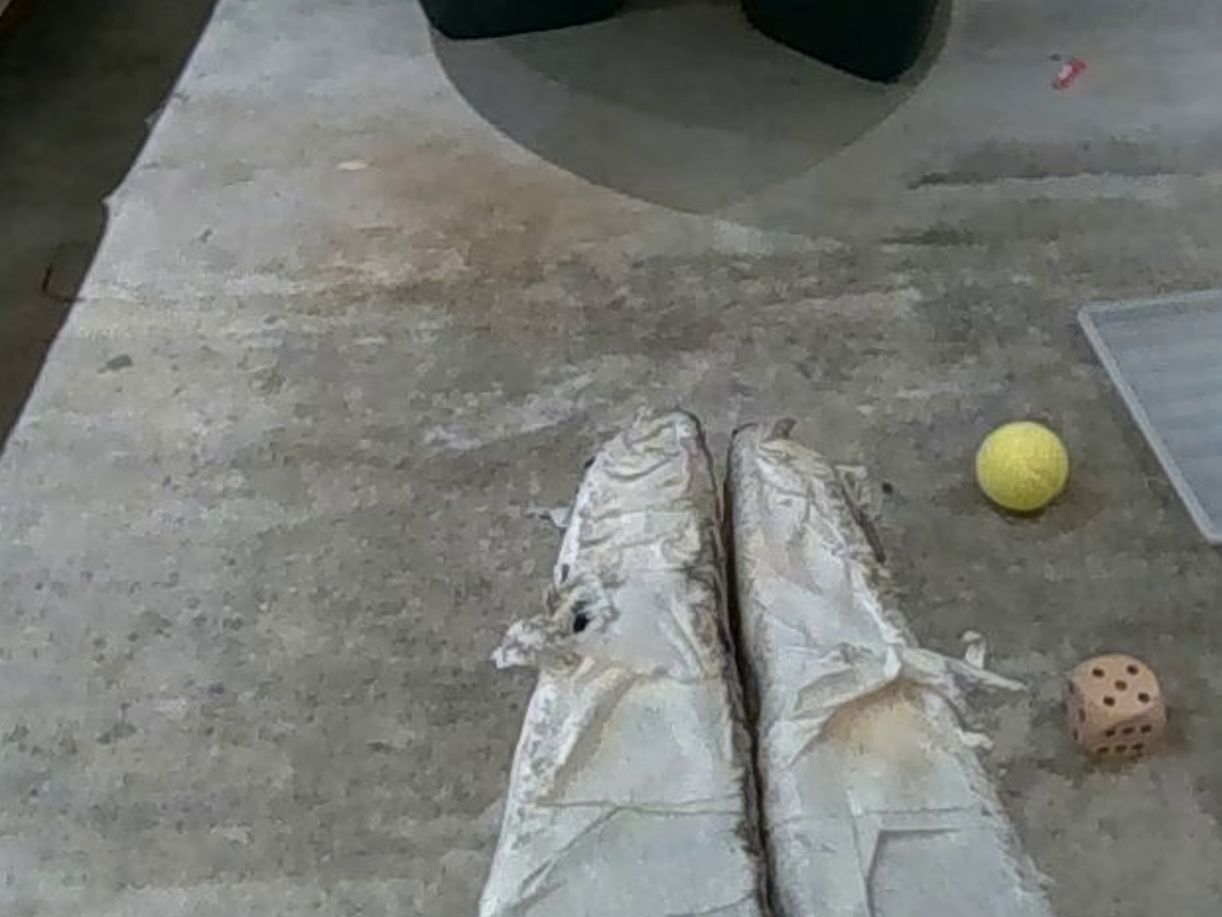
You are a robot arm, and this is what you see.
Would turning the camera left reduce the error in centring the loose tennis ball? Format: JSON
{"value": "no"}
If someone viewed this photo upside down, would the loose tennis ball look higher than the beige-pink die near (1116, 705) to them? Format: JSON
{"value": "no"}
